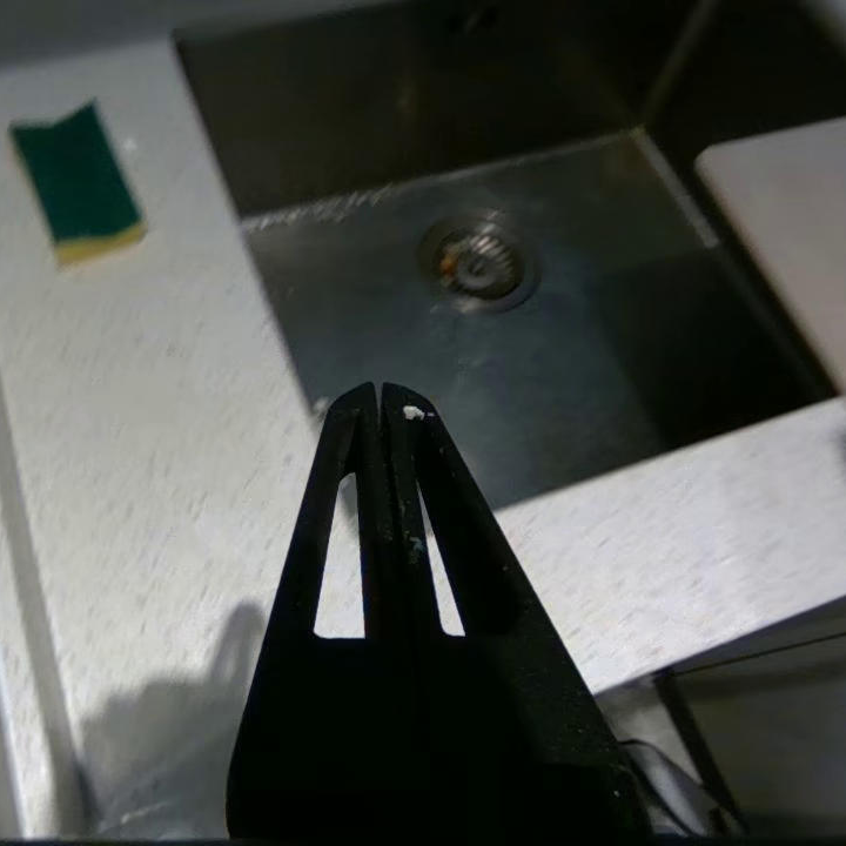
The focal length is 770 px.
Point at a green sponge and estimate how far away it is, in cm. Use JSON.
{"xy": [64, 150], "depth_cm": 44.7}
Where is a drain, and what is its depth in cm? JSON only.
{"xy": [476, 260], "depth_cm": 72.9}
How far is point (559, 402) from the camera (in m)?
0.672
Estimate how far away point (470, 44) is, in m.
0.631
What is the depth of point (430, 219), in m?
0.745
